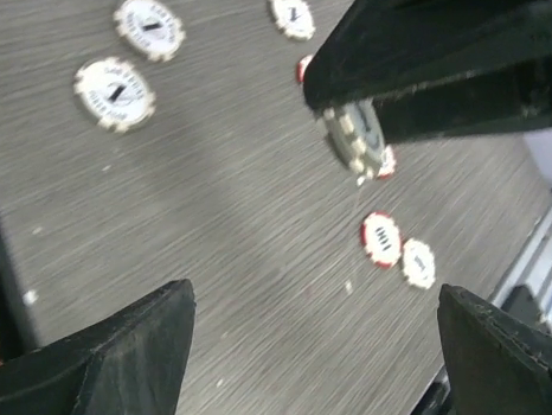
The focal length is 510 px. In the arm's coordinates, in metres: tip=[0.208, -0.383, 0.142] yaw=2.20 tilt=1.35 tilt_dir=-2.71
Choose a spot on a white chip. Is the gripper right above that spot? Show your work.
White chip: at (380, 232)
Where the gripper would land: (139, 355)
Offset right in the image ≈ 0.160 m
Offset up in the image ≈ 0.105 m
Image right, in the arm's axes = (cos(yaw), sin(yaw)) = (cos(2.20), sin(2.20)) = (-0.589, 0.808)
Image up, in the arm's axes = (-sin(yaw), cos(yaw)) = (-0.808, -0.589)
Move = offset right * image right + offset up * image up = 0.160 * (-0.589, 0.808) + 0.105 * (-0.808, -0.589) = (-0.179, 0.067) m
Target = tip + move = (0.208, -0.383) + (-0.179, 0.067) = (0.029, -0.316) m
Distance to move = sqrt((-0.179)^2 + 0.067^2) = 0.191 m
Lined up (within 0.02 m)? 0.191 >= 0.02, so no
